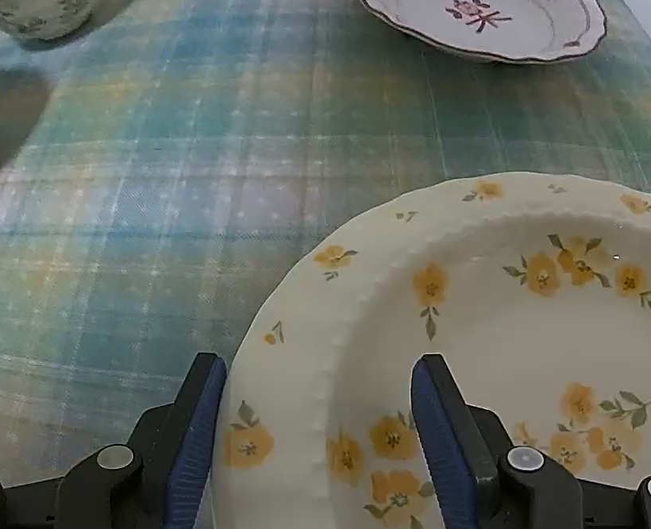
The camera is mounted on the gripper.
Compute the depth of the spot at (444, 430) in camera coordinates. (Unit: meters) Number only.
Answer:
0.091
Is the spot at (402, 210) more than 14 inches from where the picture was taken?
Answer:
No.
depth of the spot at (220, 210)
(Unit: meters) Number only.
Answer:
0.223
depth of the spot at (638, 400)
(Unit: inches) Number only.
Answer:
5.5
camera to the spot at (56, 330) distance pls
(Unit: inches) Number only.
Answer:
7.6
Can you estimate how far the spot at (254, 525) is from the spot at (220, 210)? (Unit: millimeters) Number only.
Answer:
157
